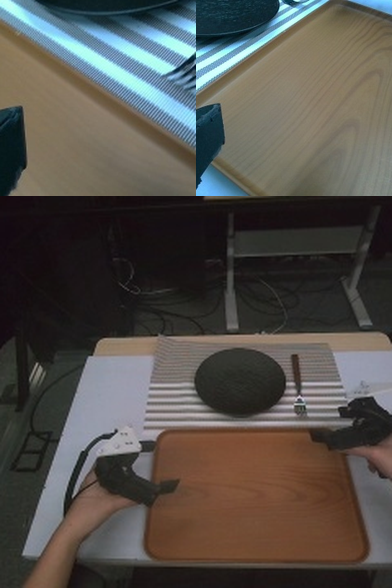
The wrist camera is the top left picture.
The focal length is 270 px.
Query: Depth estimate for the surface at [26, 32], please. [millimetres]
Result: 236 mm.
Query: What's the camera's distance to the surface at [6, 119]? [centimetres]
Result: 8.1 cm.
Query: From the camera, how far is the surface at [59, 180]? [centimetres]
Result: 15.8 cm.
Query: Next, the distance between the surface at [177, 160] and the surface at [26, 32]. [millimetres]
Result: 163 mm.
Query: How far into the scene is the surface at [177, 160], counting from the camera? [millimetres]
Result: 149 mm.
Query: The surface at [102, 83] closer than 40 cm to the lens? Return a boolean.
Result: True
